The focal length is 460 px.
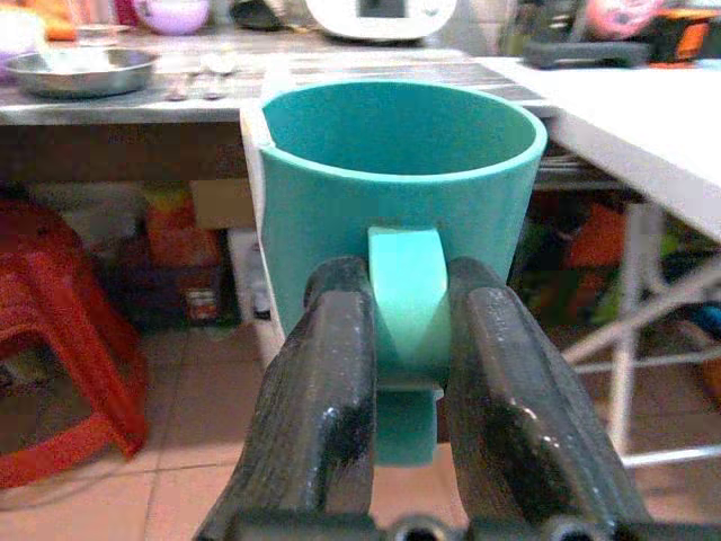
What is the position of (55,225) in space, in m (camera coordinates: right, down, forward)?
(-0.527, -0.068, 0.783)

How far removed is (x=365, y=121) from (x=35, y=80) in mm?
506

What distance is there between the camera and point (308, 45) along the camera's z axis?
0.86m

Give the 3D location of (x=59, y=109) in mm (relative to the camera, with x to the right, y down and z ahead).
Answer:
(-319, -164, 479)

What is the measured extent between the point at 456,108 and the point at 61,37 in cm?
92.4

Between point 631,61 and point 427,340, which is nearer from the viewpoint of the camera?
point 427,340

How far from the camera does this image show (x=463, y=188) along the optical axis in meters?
0.09

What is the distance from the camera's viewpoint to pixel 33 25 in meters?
0.55

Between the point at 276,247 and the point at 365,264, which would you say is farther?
the point at 276,247

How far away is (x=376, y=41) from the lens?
852 mm

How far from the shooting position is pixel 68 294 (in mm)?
755

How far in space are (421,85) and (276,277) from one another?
76 mm

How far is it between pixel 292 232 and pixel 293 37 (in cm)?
94.7

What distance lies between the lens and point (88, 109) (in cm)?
48.3

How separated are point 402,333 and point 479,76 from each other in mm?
695

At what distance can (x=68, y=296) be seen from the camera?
75.6cm

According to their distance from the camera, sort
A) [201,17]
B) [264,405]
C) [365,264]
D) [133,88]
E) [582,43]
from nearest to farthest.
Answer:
[264,405] → [365,264] → [133,88] → [582,43] → [201,17]

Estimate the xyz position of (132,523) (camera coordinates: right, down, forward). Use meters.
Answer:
(-0.417, 0.469, 0.826)

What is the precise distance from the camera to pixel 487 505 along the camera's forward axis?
6.6 centimetres

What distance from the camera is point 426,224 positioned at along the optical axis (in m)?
0.09

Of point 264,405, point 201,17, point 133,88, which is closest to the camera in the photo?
point 264,405

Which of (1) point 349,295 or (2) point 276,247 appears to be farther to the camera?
(2) point 276,247
